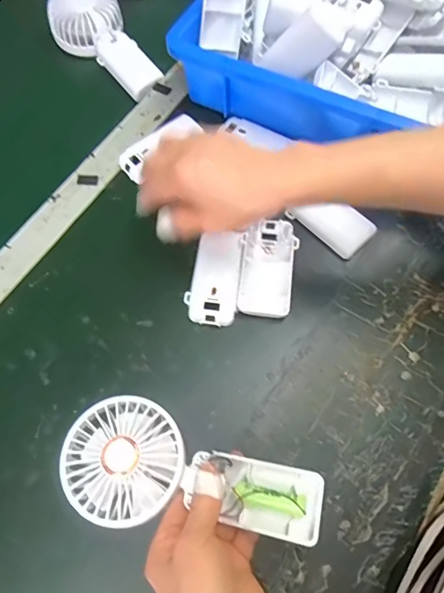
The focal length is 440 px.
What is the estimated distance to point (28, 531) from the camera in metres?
0.34

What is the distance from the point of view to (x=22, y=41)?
1.993 feet

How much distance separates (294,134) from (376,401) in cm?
26.6

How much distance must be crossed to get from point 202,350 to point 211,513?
14.0 cm

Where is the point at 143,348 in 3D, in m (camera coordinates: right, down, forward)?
(-0.069, 0.046, 0.385)

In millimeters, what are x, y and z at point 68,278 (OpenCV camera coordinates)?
(-145, -17, 413)

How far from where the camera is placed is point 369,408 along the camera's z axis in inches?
14.40

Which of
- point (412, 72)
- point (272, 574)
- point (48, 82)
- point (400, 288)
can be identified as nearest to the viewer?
point (272, 574)

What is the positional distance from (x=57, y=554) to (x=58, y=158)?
53.1 cm

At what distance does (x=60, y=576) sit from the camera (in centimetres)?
32.3

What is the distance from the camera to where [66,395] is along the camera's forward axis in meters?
0.37

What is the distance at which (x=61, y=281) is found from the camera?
41.1 cm

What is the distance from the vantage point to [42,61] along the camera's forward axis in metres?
0.62

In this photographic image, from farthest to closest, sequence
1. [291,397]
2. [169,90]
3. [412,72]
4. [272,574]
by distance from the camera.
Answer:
[169,90], [412,72], [291,397], [272,574]

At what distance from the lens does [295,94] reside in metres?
0.41

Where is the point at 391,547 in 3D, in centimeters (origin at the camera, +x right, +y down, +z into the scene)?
(12.3, 18.2, 32.6)

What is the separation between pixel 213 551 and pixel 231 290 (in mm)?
203

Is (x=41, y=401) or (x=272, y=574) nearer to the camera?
(x=272, y=574)

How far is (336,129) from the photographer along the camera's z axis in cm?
42.0

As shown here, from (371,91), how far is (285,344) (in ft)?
0.86

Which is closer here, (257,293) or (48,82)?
(257,293)

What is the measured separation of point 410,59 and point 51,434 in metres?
0.49

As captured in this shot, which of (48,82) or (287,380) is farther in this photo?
(48,82)
